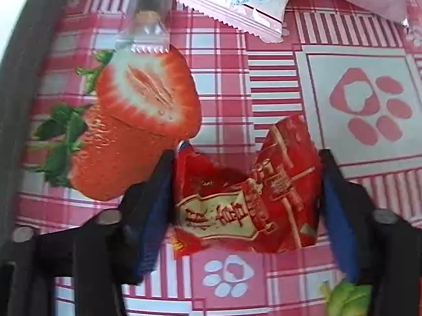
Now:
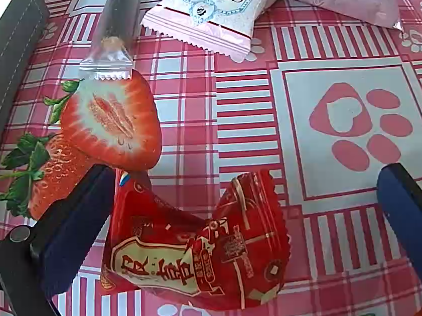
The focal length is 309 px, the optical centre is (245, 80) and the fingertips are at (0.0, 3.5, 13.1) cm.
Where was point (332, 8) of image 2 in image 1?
out of view
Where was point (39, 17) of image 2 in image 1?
out of view
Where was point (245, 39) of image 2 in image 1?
[275, 23]
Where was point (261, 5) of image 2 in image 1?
out of view
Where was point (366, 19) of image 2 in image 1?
[376, 12]
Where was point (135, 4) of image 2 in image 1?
out of view
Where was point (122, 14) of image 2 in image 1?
out of view
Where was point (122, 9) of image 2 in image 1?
out of view
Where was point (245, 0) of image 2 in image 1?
out of view
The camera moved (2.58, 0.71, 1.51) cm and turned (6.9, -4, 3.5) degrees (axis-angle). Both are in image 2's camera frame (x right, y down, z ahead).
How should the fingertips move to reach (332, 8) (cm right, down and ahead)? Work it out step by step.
Same point in image 1: out of view, so can't triangulate
Estimated depth ≈ 15.8 cm
Right of the camera ≈ 4.6 cm
Down from the camera ≈ -3.9 cm
Offset = (right, down, depth) - fingertips = (4.6, -3.9, 15.8) - (0.0, 3.5, 13.1) = (4.6, -7.4, 2.7) cm
Between the fingers? no
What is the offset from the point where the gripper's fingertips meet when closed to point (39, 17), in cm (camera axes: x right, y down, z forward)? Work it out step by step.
Same point in image 1: out of view, so can't triangulate
Estimated depth ≈ 15.9 cm
Right of the camera ≈ -12.9 cm
Down from the camera ≈ -4.0 cm
Offset = (right, down, depth) - fingertips = (-12.9, -4.0, 15.9) - (0.0, 3.5, 13.1) = (-12.9, -7.5, 2.8) cm
Between the fingers? no
